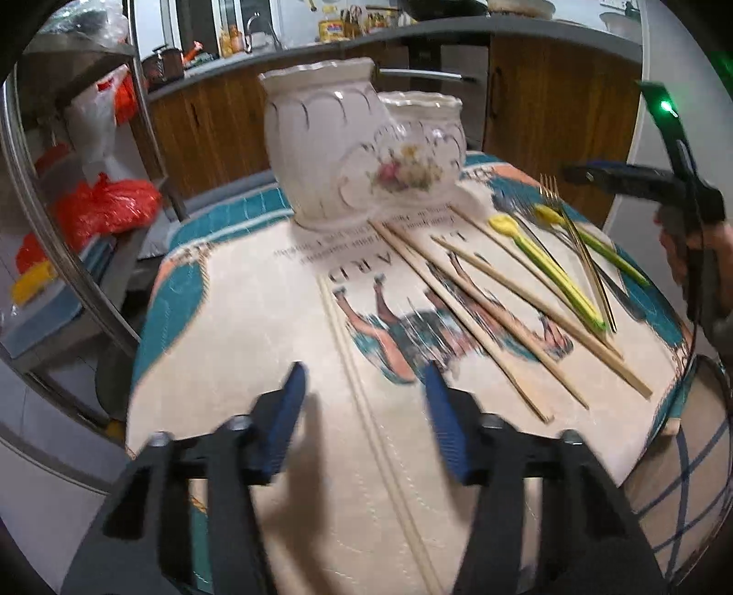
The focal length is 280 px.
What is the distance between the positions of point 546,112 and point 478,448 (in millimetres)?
661

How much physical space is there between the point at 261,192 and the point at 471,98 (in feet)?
2.19

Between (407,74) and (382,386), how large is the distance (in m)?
0.99

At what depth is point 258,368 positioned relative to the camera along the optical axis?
0.14 m

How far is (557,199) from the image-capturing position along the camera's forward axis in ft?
0.83

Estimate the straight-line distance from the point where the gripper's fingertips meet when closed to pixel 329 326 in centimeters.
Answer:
4.0

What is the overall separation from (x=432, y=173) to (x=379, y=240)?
0.07m

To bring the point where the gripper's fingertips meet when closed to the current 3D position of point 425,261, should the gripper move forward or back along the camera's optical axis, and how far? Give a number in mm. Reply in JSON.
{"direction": "forward", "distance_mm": 62}

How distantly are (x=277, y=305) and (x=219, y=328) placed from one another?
1.60 inches

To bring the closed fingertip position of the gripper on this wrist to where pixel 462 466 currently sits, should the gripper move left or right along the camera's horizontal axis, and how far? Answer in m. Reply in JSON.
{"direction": "right", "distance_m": 0.028}

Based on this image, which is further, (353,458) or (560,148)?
(560,148)

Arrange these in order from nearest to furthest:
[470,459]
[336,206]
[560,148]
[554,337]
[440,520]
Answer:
[470,459], [440,520], [554,337], [336,206], [560,148]

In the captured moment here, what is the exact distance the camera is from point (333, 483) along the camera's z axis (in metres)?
0.10

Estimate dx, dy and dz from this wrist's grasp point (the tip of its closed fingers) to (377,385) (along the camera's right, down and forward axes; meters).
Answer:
(0.007, 0.006, 0.002)

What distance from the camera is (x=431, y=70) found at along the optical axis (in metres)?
0.65

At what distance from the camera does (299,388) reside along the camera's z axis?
0.361 feet

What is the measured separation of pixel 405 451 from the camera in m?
0.11

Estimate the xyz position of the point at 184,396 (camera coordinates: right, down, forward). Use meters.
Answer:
(-0.100, 0.054, 0.129)

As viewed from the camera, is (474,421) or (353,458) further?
(353,458)

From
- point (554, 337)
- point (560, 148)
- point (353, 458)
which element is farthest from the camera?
point (560, 148)

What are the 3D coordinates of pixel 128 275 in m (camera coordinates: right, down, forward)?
(-0.385, -0.040, 0.341)

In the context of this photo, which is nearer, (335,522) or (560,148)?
(335,522)

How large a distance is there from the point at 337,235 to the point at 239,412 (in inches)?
5.89

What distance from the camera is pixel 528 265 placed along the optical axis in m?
0.18

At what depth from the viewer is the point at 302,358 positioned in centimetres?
14.5

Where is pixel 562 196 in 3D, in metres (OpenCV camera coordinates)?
(0.436, -0.227, 0.472)

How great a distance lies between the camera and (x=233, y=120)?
1.15m
